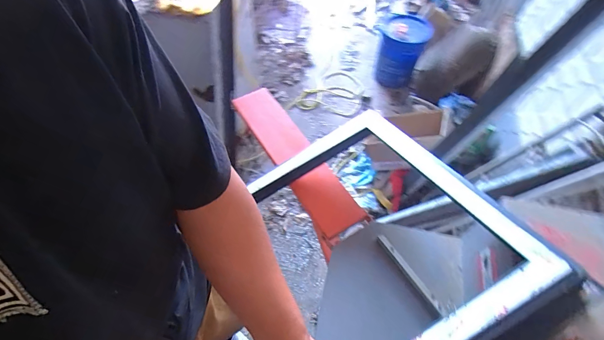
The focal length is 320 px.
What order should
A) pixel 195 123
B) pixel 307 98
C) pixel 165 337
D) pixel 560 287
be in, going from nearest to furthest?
pixel 195 123 → pixel 165 337 → pixel 560 287 → pixel 307 98

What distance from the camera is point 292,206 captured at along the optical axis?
172.5 cm

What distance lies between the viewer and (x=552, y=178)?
95.2 centimetres

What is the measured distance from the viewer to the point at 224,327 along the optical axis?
705 millimetres

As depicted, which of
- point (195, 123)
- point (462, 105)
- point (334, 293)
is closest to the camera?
point (195, 123)

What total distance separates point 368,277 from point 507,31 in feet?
5.460

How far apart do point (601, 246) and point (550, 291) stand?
222mm

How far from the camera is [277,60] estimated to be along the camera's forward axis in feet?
7.729

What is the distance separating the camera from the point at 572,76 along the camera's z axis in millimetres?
1182

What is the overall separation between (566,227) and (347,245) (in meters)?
0.430

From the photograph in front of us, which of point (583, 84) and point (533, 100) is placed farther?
point (533, 100)

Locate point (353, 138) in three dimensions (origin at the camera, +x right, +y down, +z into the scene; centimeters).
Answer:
(13.3, -8.2, 82.7)

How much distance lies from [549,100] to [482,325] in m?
1.285

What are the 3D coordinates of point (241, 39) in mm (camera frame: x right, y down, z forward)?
(-357, -766, 1882)

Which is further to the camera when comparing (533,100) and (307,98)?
(307,98)

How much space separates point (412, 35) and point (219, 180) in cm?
197.3

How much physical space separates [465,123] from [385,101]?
2.921 feet

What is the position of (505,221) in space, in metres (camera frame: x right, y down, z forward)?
(0.330, 0.084, 0.521)

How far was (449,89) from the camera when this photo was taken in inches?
79.53

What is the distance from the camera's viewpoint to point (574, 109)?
1.234 m

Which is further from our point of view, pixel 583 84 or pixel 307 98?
pixel 307 98

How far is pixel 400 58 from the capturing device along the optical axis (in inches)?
81.48

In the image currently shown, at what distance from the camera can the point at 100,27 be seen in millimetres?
209
